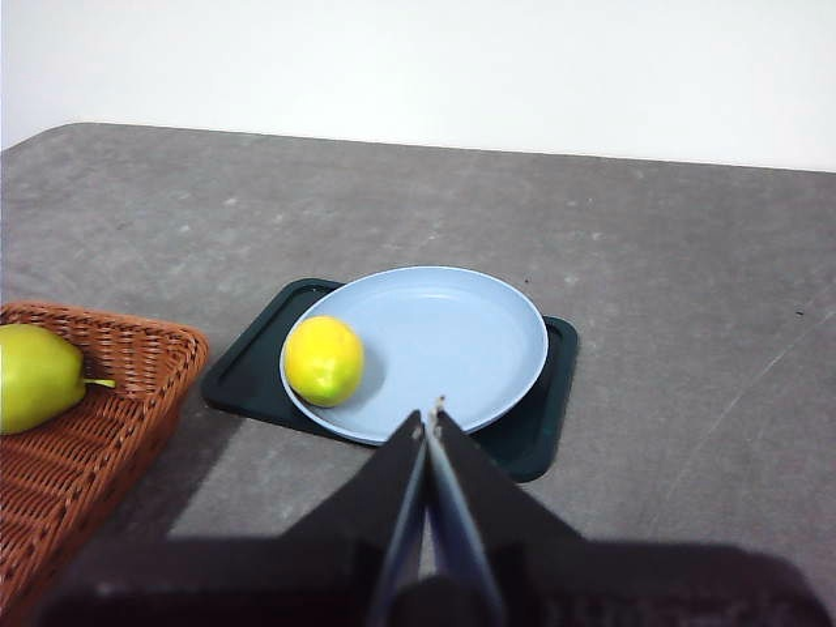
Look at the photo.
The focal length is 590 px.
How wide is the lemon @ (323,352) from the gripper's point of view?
61 millimeters.
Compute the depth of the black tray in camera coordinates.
452 millimeters.
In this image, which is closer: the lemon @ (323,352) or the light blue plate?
The lemon.
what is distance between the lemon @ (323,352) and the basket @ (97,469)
145 millimeters.
